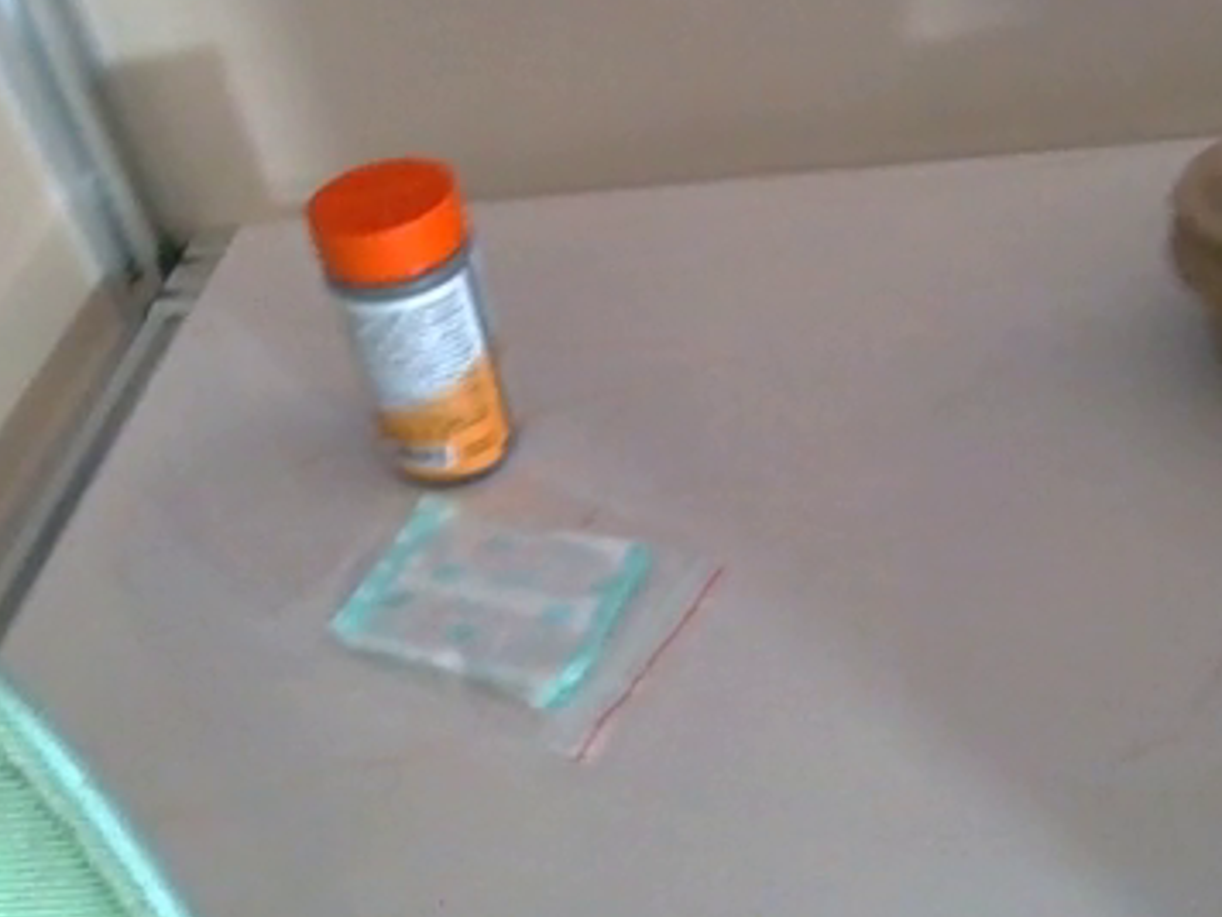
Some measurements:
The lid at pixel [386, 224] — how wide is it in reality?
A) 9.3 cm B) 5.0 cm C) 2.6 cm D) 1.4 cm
B

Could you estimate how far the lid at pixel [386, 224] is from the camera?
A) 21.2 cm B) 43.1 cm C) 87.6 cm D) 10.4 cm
B

